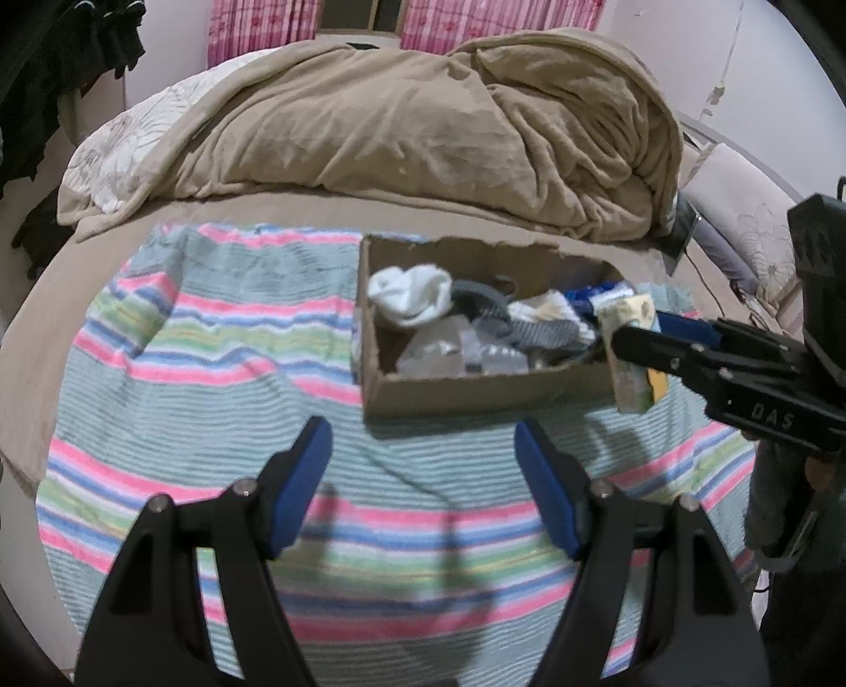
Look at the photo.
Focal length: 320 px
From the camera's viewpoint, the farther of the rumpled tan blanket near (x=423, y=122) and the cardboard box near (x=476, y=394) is the rumpled tan blanket.
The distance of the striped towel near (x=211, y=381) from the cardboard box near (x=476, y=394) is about 19.7 centimeters.
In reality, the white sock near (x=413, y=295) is 4.7 centimeters wide.
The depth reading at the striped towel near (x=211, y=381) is 21.2 centimeters.
